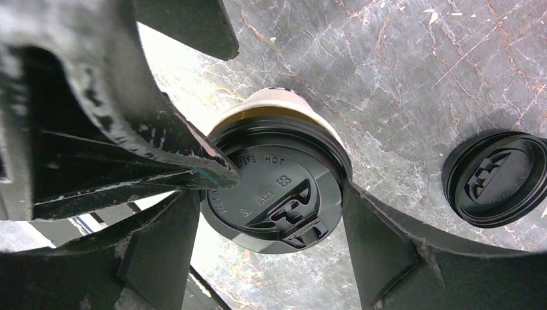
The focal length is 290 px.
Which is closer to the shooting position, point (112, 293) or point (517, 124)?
point (112, 293)

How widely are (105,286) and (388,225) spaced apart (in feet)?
0.255

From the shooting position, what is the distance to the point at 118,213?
0.317 m

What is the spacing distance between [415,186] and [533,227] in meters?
0.142

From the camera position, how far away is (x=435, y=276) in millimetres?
63

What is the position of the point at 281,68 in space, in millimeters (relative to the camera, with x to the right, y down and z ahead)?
(7, -74, 247)

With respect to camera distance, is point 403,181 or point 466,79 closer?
point 466,79

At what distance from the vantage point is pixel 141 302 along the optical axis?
0.082 metres

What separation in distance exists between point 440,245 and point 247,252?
287 millimetres

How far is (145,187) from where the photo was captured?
0.371ft

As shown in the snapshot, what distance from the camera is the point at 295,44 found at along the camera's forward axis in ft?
0.784

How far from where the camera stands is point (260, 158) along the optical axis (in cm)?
14.1

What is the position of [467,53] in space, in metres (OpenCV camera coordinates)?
(0.161, -0.084, 0.236)

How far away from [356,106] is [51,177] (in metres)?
0.230

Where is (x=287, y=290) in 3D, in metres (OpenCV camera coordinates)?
(0.017, 0.168, 0.355)

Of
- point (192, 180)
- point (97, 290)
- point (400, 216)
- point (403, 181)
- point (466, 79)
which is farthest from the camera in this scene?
point (403, 181)

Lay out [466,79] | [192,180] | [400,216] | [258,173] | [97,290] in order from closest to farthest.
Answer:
[97,290] → [400,216] → [192,180] → [258,173] → [466,79]

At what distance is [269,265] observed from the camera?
0.339 m

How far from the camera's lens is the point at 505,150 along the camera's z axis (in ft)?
0.813

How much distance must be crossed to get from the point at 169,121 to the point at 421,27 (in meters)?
0.231

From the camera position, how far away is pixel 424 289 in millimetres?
68

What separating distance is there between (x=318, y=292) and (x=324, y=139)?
0.276 m

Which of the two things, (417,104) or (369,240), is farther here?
(417,104)
